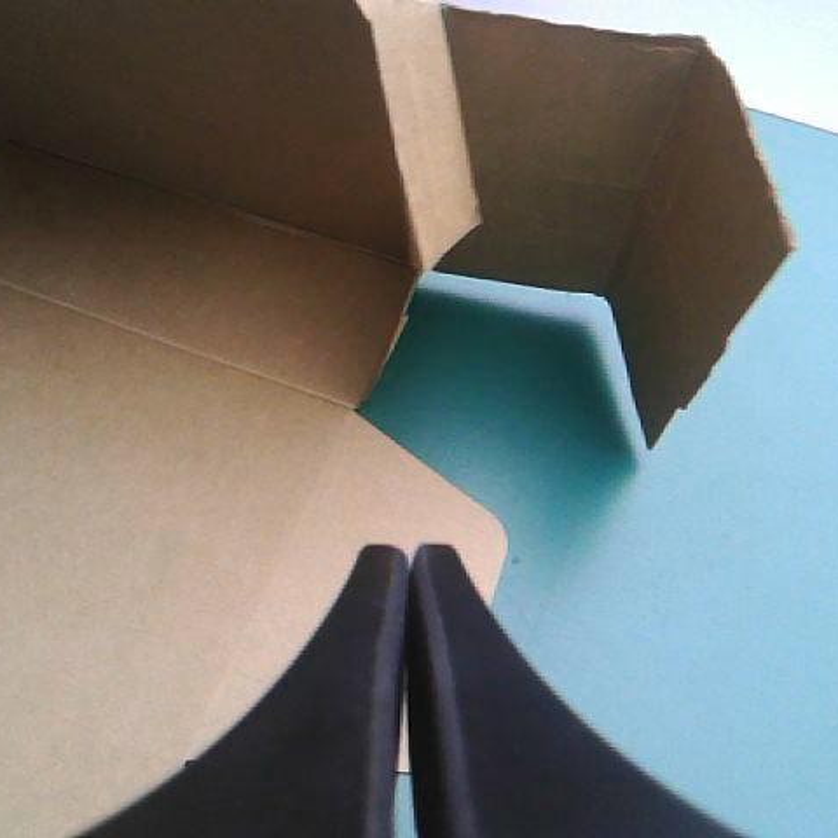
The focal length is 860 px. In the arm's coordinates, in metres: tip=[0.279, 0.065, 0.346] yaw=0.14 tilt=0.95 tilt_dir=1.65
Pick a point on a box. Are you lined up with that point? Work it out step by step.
Box: at (105, 526)
Going straight down, the gripper lands at: (337, 830)
Offset right in the picture ≈ -0.114 m
Offset up in the picture ≈ 0.121 m
Picture right, in the arm's axes = (cos(yaw), sin(yaw)) = (cos(0.14), sin(0.14)) = (0.990, 0.140)
Picture up, in the arm's axes = (-sin(yaw), cos(yaw)) = (-0.140, 0.990)
Move = offset right × picture right + offset up × picture up = -0.114 × (0.990, 0.140) + 0.121 × (-0.140, 0.990) = (-0.130, 0.104) m
New position = tip + move = (0.279, 0.065) + (-0.130, 0.104) = (0.149, 0.169) m
Distance to move = √((-0.130)² + 0.104²) = 0.166 m
Lined up (within 0.02 m)? 0.166 ≥ 0.02, so no
